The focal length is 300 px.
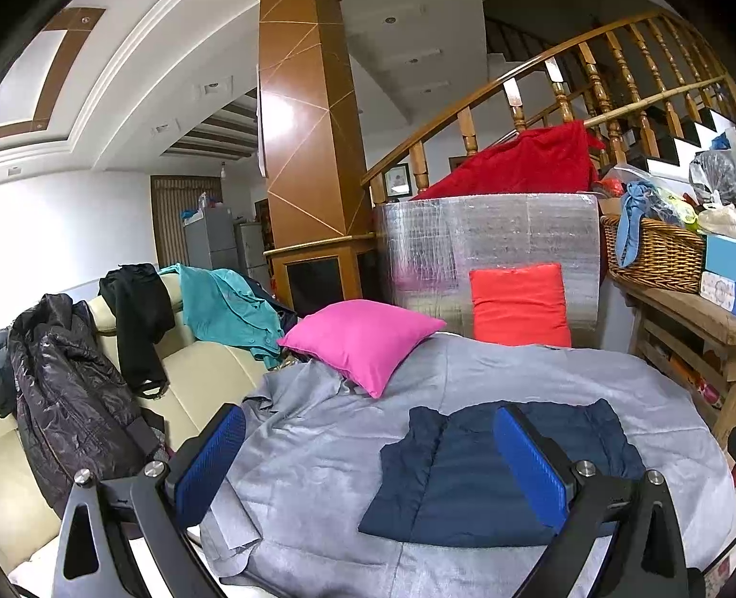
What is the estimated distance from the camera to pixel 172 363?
2.200 ft

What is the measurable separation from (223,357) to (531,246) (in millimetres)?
1228

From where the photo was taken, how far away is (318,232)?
119.2 cm

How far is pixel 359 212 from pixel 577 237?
959 mm

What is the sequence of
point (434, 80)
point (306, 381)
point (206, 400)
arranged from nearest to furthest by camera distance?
point (206, 400) → point (306, 381) → point (434, 80)

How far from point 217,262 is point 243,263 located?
0.682 m

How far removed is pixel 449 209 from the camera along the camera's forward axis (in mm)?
1169

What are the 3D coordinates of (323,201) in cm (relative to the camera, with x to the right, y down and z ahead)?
(-18.1, -40.4, 115.6)

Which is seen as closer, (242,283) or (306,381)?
(306,381)

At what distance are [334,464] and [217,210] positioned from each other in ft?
14.566

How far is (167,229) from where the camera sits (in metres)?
3.752

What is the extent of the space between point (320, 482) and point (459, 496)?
27.4 centimetres

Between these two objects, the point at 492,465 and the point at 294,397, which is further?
the point at 294,397

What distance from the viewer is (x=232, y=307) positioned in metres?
0.955

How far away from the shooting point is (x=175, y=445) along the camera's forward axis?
1.694ft

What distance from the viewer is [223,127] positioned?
10.544ft

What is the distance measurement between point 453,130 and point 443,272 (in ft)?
11.075

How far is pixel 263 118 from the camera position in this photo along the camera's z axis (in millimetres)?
1157

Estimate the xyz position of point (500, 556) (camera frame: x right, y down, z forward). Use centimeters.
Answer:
(19.4, 36.1, 26.4)

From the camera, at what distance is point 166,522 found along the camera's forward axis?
0.042 m

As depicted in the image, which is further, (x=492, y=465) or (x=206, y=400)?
(x=206, y=400)

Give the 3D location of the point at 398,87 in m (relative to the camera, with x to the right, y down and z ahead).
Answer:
(0.404, -2.793, 3.111)

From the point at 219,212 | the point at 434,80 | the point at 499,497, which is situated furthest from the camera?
the point at 219,212
